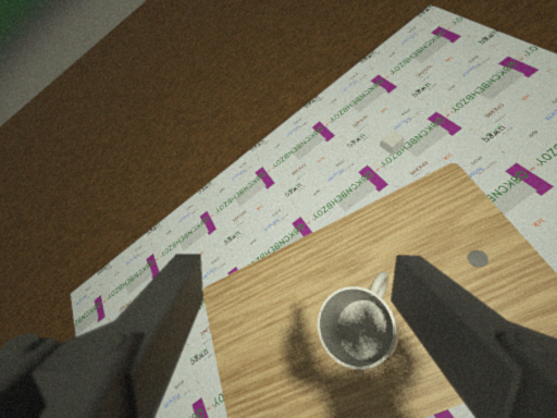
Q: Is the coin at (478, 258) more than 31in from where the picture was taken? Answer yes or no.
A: No
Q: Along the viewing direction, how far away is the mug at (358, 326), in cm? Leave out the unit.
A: 44.0
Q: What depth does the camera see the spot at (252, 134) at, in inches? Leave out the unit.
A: 77.8
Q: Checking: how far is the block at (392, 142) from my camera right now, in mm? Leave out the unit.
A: 517
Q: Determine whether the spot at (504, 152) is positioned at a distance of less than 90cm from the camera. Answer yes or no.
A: Yes
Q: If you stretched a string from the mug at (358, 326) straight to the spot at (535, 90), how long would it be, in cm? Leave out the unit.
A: 48.8
